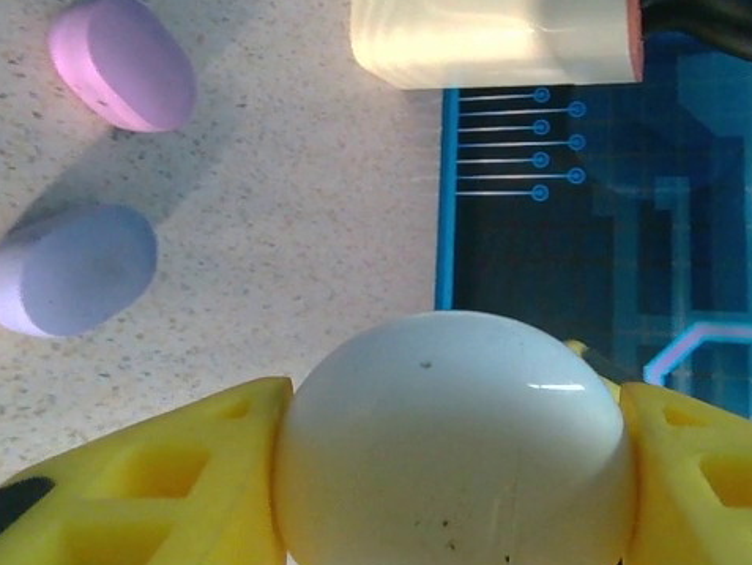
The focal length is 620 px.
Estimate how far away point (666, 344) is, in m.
0.609
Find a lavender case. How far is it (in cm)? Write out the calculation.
Pixel: (70, 270)
Endpoints: (48, 216), (92, 327)
Size in the image = sqrt((92 - 48)^2 + (327 - 216)^2) = 119 px
Physical size: about 4.2 cm
Depth = focal length * physical size / size in the image = 620 * 4.2 / 119 = 21.9 cm
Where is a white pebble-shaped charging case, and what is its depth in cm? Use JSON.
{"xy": [456, 425], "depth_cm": 7.0}
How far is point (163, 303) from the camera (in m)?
0.282
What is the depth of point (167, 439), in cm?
6.9
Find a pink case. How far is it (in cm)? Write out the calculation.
Pixel: (122, 62)
Endpoints: (87, 104), (165, 26)
Size in the image = sqrt((165 - 87)^2 + (104 - 26)^2) = 110 px
Physical size: about 4.4 cm
Depth = focal length * physical size / size in the image = 620 * 4.4 / 110 = 24.8 cm
